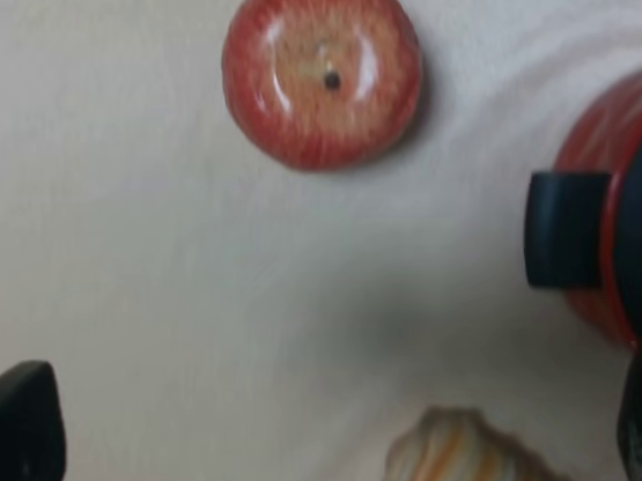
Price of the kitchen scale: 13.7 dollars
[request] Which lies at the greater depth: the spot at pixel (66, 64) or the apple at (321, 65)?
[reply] the spot at pixel (66, 64)
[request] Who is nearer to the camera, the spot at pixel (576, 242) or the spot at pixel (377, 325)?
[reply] the spot at pixel (576, 242)
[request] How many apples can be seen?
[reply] There is one apple in view.
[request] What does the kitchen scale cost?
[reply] The kitchen scale costs 13.7 dollars.
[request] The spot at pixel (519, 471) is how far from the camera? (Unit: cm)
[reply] 32.1 centimeters
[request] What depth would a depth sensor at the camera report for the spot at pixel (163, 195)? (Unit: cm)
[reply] 32.1 centimeters
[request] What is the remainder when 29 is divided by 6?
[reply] The remainder is 5.
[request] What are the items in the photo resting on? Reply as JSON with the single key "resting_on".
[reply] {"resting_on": "a whitish surface"}
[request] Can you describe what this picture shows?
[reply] A shiny red apple, part of a red object with a black handle-like piece, and a striped, ridged tan item lie on a pale surface, with dark gripper tips at the edges.
